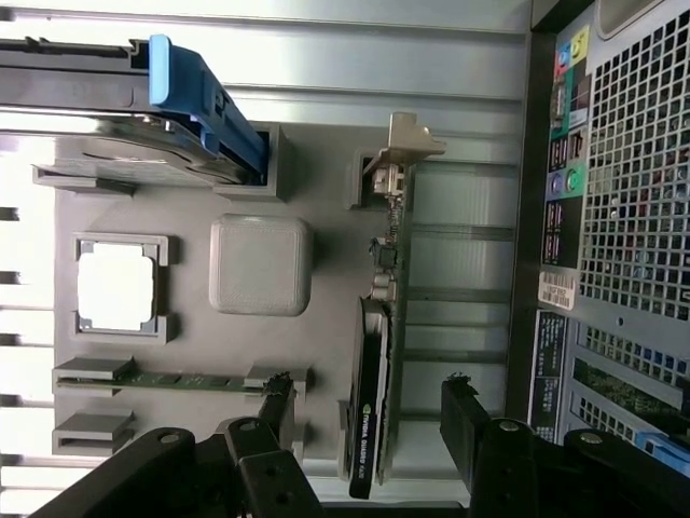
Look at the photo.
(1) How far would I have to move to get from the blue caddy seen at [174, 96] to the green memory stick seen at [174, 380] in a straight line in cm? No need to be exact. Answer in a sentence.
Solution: The estimated distance from the green memory stick seen at [174, 380] to the blue caddy seen at [174, 96] is 19 centimeters.
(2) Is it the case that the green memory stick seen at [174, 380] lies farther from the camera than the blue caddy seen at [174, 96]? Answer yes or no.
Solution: yes
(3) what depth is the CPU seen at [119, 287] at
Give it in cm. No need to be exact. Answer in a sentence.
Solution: Measured from the camera, the CPU seen at [119, 287] is 24 centimeters away.
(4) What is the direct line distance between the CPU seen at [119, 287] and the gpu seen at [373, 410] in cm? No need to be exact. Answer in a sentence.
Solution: The CPU seen at [119, 287] and the gpu seen at [373, 410] sit about 16 centimeters from each other.
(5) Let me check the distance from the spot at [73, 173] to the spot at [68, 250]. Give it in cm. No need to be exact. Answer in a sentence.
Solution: The segment joining the spot at [73, 173] and the spot at [68, 250] has a length of 7 centimeters.
